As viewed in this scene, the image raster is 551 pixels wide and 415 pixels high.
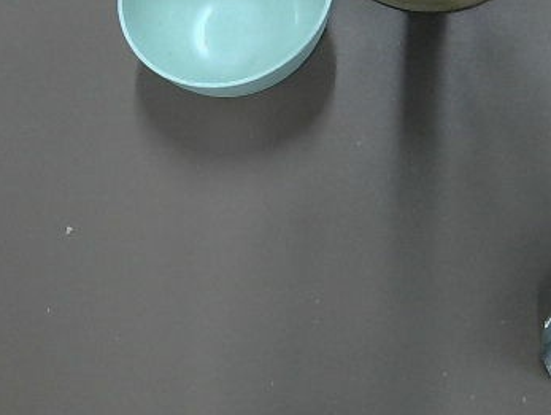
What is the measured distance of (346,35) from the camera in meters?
0.48

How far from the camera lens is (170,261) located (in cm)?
46.4

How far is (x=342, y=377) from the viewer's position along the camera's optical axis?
0.43 m

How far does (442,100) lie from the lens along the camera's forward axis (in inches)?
18.07

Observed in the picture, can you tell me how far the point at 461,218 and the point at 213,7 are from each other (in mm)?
215

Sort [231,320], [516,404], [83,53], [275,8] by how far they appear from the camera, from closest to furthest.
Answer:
[516,404] < [231,320] < [275,8] < [83,53]

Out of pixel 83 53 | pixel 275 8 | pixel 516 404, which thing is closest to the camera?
pixel 516 404

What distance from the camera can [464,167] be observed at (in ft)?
1.46

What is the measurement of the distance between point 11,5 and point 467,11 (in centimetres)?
32.5

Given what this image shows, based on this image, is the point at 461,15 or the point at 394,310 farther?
the point at 461,15

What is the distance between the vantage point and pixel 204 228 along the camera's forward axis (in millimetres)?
465

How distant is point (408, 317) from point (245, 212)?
120mm

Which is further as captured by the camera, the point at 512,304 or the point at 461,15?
the point at 461,15

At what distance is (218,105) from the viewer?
1.595 feet

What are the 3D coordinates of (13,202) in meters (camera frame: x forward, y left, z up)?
(0.495, 0.177, 0.003)

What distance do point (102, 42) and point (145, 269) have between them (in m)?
0.17

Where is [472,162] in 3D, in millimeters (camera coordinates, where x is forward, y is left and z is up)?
(445, -119, 27)

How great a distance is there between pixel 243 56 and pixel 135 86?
0.08 meters

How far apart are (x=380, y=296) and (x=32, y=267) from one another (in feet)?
0.74

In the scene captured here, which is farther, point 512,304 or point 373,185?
point 373,185

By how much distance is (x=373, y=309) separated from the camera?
17.04 inches

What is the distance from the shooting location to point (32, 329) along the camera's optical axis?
46.8cm

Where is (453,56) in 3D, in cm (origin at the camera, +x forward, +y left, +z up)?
(46.5, -11.3, 9.6)
